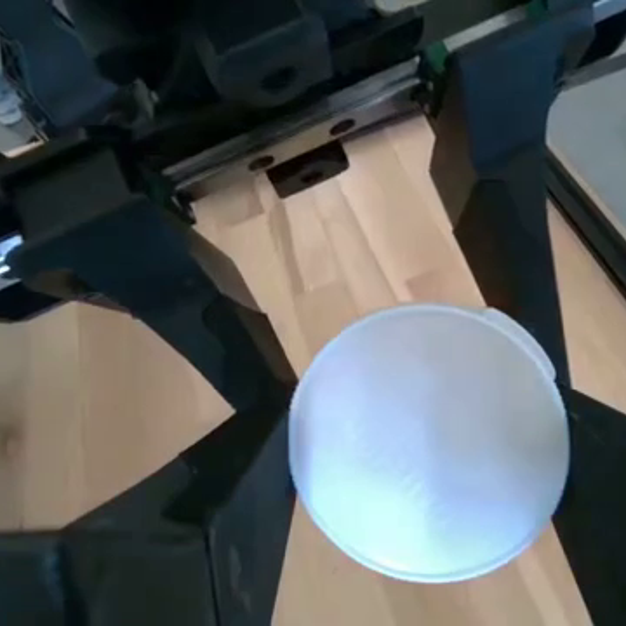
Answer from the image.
Width-wise, the white cap at (432, 433) comes in at 1.7in.
